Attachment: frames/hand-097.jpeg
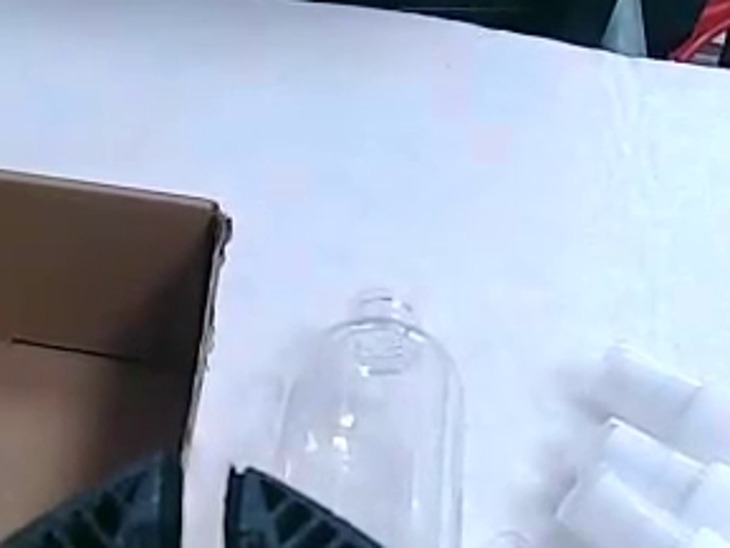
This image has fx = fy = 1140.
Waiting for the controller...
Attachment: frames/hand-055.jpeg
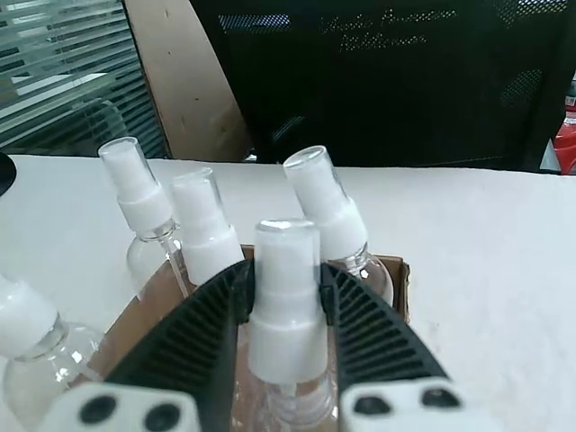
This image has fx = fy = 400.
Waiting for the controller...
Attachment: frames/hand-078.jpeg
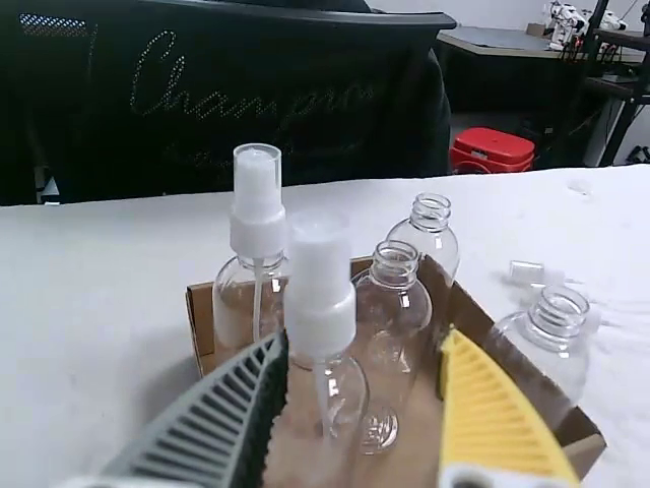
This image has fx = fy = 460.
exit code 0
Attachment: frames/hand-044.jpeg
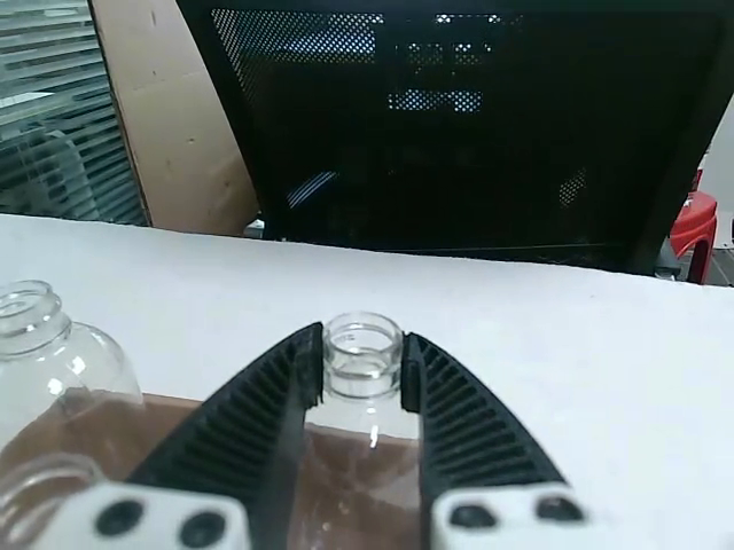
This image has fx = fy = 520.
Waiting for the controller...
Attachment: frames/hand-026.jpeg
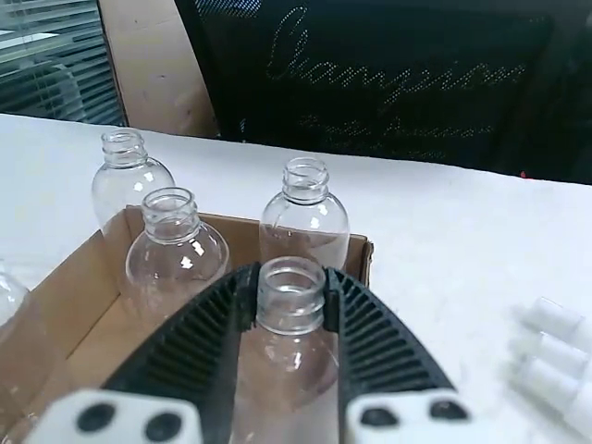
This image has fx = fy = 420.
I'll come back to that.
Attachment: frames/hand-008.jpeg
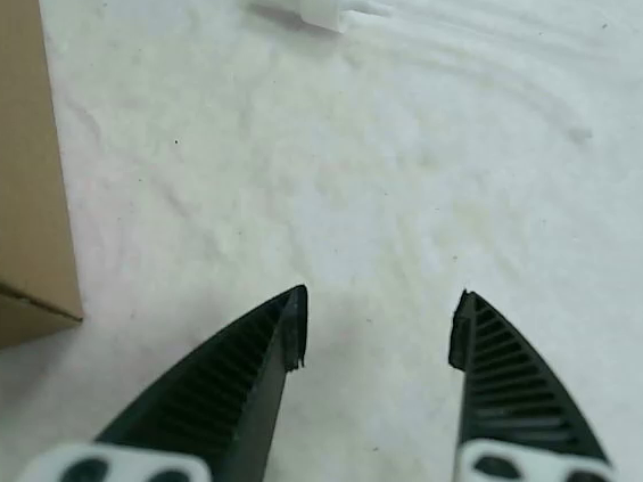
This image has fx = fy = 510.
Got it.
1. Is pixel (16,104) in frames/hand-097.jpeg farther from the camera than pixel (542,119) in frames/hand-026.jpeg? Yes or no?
No.
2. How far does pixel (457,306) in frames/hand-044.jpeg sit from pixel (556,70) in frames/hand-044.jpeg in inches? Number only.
7.6
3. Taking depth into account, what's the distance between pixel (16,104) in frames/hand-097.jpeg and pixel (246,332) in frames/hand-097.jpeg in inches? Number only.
5.1
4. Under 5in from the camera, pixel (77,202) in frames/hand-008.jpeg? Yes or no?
No.
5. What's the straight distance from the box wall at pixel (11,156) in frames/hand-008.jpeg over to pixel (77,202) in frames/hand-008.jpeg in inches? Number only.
1.4
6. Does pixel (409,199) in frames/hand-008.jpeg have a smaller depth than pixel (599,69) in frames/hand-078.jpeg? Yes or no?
Yes.
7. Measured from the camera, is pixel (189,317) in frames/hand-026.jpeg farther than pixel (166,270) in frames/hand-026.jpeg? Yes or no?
No.
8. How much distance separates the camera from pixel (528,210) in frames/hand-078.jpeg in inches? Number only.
20.8
